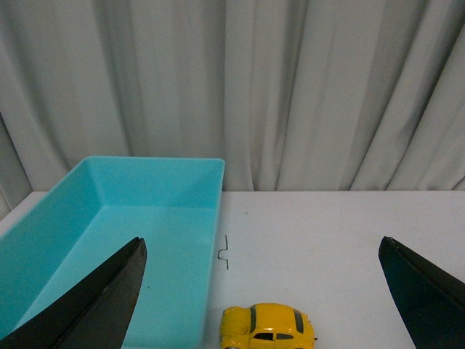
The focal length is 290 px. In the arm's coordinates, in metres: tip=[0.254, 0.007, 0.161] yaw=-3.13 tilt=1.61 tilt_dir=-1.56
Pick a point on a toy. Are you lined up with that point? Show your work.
Toy: pixel (265, 325)
Where the gripper would land if lowered straight down: below the picture
Error right in the picture: about 0.031 m
Error up in the picture: about 0.118 m
Picture right, in the arm's axes = (cos(yaw), sin(yaw)) = (cos(-3.13), sin(-3.13)) = (-1.000, -0.012)
Picture up, in the arm's axes = (-sin(yaw), cos(yaw)) = (0.012, -1.000)
Move = error right * picture right + error up * picture up = 0.031 * (-1.000, -0.012) + 0.118 * (0.012, -1.000) = (-0.030, -0.118) m
Goal = tip + move = (0.254, 0.007) + (-0.030, -0.118) = (0.224, -0.111) m
Length of the move = sqrt((-0.030)^2 + (-0.118)^2) = 0.122 m
Lined up (within 0.02 m)? 0.122 >= 0.02, so no
